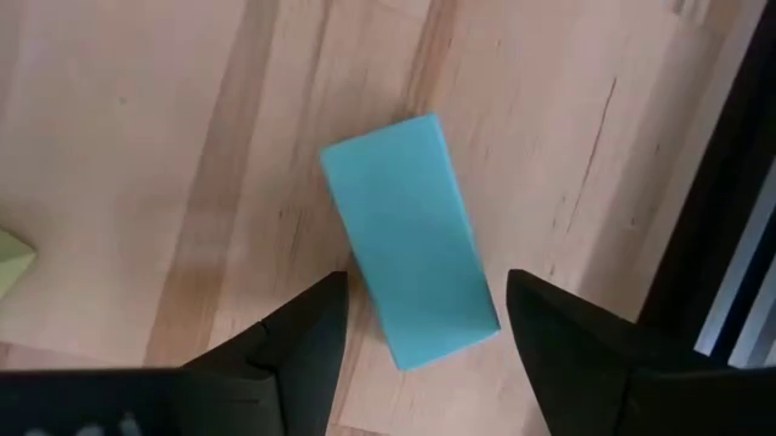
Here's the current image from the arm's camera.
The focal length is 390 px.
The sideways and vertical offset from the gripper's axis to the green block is 10 cm left and 2 cm up.
